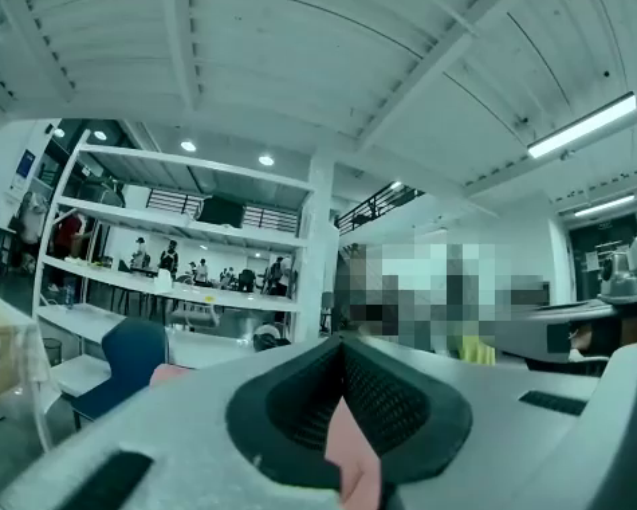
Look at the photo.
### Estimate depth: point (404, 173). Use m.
About 2.30 meters.

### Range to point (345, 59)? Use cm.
About 116 centimeters.

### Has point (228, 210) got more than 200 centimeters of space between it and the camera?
No.

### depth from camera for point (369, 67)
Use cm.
About 120 centimeters.

